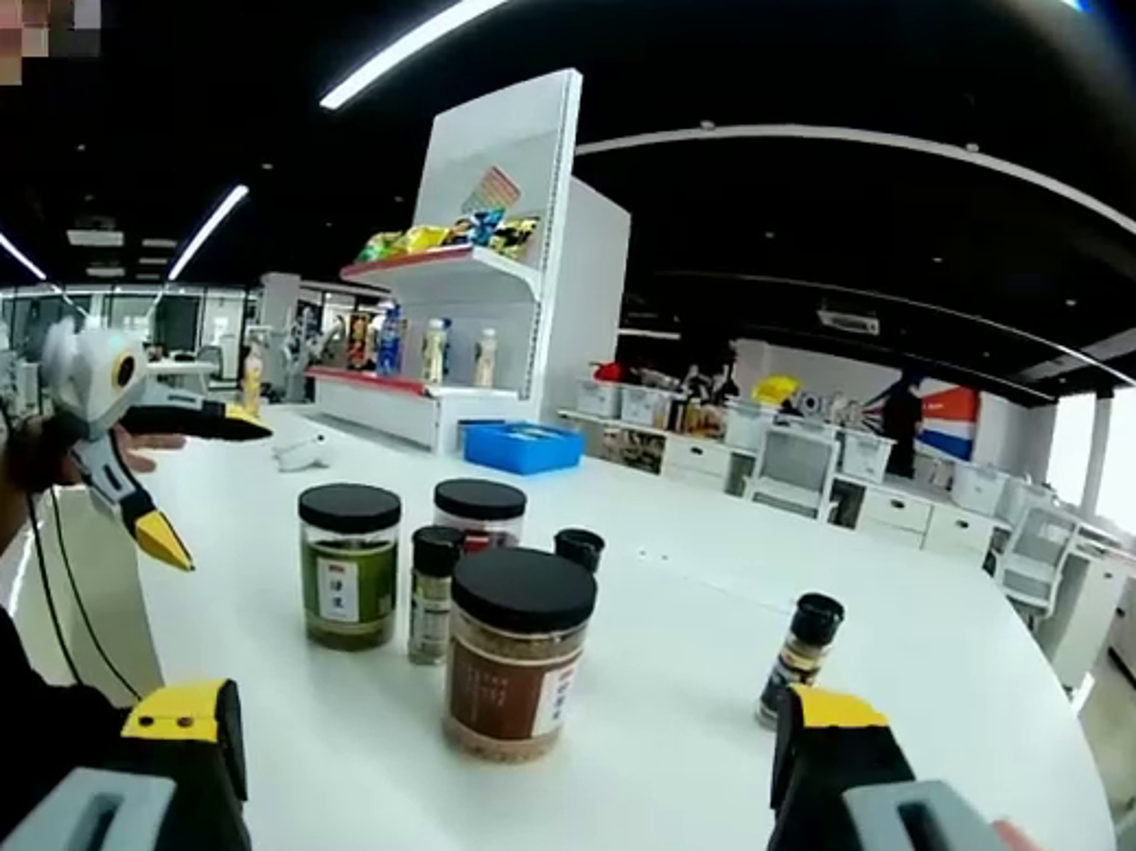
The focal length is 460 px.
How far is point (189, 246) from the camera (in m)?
4.585
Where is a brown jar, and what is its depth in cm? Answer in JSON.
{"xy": [517, 650], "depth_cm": 23.1}
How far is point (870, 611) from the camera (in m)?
0.480
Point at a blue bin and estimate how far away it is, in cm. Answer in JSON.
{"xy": [522, 447], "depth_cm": 102.9}
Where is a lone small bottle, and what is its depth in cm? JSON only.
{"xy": [802, 655], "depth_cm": 26.9}
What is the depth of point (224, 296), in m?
5.582
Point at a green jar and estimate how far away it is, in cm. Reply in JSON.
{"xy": [351, 565], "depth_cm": 32.7}
